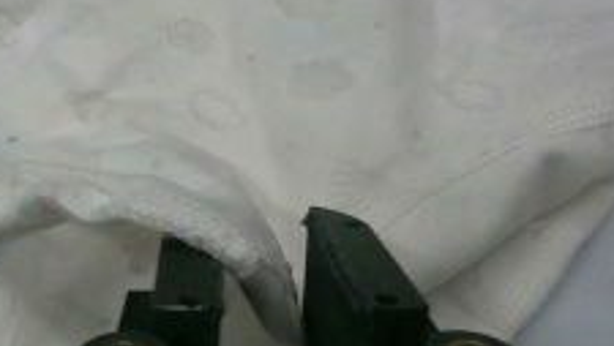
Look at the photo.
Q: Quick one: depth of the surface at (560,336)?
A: Approximately 13.1 centimetres.
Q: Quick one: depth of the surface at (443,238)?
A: Approximately 11.4 centimetres.
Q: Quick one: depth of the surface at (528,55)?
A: Approximately 17.9 centimetres.
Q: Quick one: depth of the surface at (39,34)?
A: Approximately 17.7 centimetres.
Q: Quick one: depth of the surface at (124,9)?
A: Approximately 18.8 centimetres.
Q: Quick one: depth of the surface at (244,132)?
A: Approximately 15.7 centimetres.
